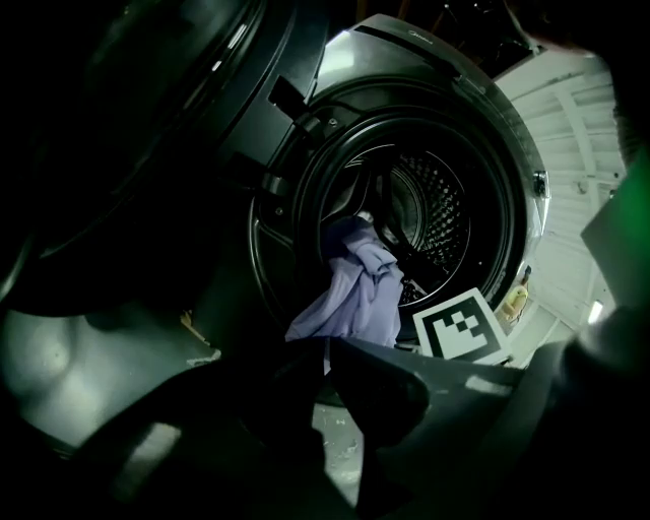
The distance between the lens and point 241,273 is 0.220 metres.
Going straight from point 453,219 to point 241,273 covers 0.605 metres.
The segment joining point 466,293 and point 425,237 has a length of 0.597 metres.
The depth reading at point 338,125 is 0.157 metres.
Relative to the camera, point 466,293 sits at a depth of 0.106 metres.
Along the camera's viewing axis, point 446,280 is 0.317 metres out.
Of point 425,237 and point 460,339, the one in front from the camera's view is point 460,339.
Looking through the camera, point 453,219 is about 0.411 metres away.
